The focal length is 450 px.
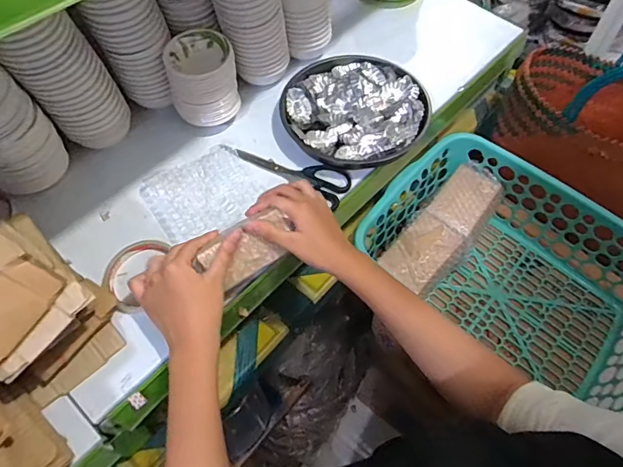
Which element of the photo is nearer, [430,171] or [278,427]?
[430,171]

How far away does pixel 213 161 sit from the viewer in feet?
2.10

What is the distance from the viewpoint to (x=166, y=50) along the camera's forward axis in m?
0.61

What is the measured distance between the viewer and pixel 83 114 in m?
0.60

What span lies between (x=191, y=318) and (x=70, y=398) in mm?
161

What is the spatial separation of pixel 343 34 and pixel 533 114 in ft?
1.17

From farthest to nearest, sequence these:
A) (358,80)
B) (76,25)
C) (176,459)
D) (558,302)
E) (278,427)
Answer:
(278,427) → (558,302) → (358,80) → (76,25) → (176,459)

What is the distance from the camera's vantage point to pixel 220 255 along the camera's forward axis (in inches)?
19.47

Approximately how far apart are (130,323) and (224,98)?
1.081ft

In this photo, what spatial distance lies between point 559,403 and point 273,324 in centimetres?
39.2

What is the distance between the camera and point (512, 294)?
750 millimetres

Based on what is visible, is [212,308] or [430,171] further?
[430,171]

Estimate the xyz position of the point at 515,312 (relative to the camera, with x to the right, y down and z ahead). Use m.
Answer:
(0.349, 0.135, 0.736)

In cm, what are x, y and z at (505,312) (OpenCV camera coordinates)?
(33.1, 13.5, 73.6)

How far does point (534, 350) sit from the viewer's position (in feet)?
2.31

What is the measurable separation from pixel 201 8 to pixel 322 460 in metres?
1.25

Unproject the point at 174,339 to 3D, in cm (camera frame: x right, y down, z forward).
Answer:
(-13.5, 10.5, 46.8)

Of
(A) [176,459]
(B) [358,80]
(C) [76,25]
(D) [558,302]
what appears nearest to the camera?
(A) [176,459]

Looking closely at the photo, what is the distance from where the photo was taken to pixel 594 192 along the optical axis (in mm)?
730

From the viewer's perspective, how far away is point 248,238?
1.671 feet

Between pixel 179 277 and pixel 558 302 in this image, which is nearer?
pixel 179 277

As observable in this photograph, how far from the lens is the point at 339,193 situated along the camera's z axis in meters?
0.60

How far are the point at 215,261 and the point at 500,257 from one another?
533 millimetres
